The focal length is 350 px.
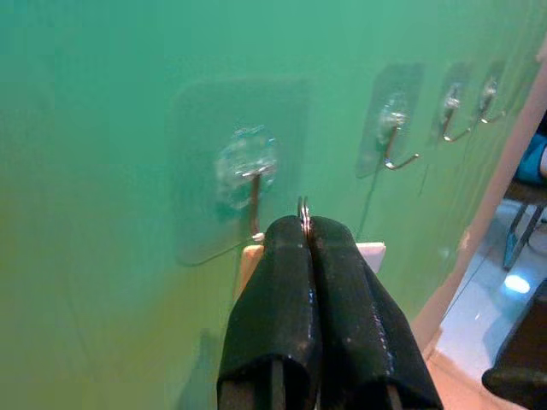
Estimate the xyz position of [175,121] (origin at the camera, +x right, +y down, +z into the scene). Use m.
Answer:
(-0.026, -0.021, 0.090)

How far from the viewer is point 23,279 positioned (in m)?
0.080

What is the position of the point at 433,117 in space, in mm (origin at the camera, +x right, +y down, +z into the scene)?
(95, -52, 209)

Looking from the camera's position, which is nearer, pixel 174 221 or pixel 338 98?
pixel 174 221

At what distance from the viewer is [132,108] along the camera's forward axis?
0.081 m

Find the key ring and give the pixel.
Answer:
(302, 208)

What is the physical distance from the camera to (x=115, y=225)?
0.090 meters

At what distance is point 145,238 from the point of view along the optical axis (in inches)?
3.87

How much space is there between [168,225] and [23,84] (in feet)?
0.163

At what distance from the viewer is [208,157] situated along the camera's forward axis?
10.2 cm

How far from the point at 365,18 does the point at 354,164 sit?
0.202ft

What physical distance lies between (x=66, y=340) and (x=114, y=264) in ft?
0.080

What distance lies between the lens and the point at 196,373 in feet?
0.459

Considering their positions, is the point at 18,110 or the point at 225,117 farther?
the point at 225,117

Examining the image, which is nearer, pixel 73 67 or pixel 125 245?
pixel 73 67

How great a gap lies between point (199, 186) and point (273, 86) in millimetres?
39

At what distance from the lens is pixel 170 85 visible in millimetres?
85

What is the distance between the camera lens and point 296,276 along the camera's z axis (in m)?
0.069
